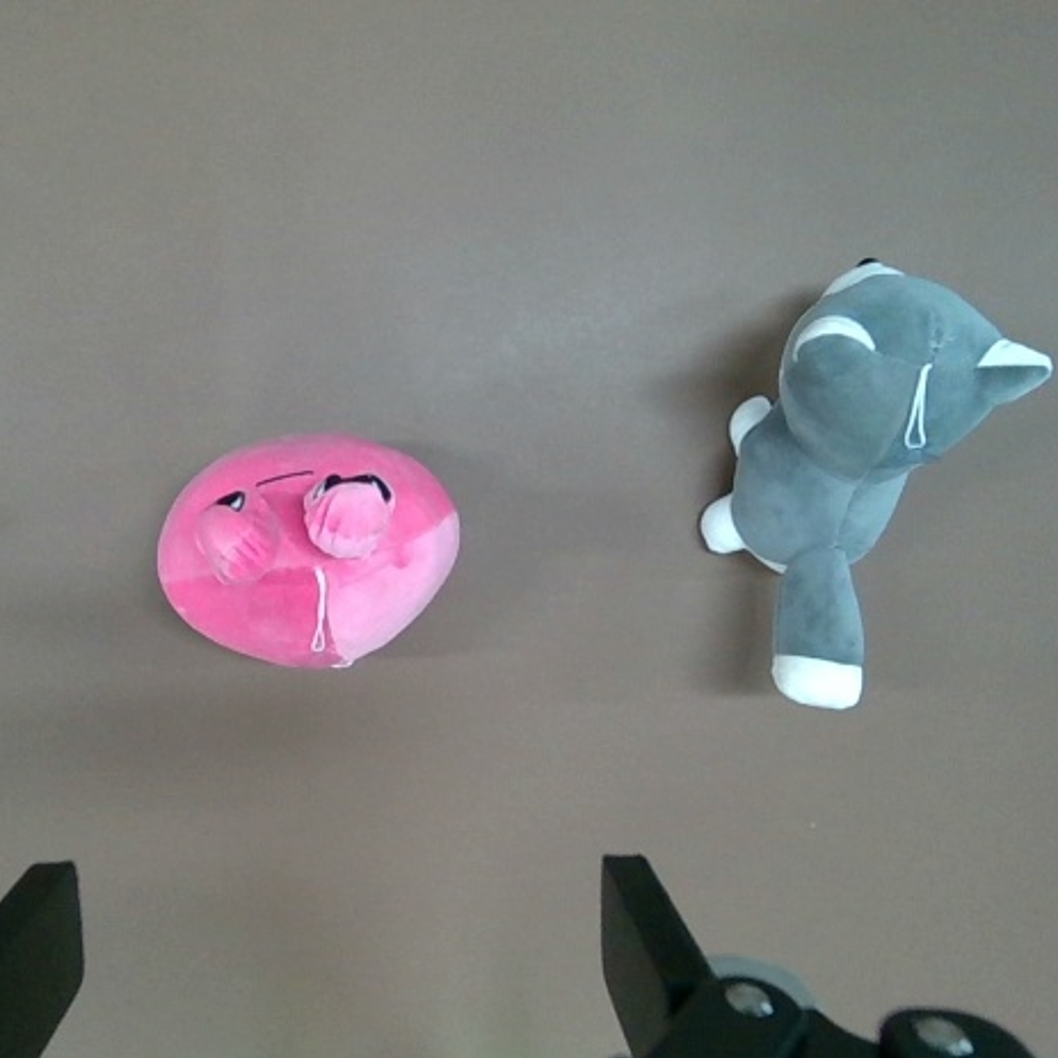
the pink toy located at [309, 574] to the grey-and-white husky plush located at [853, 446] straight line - 32 centimeters
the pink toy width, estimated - 19 centimeters
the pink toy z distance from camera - 50 centimeters
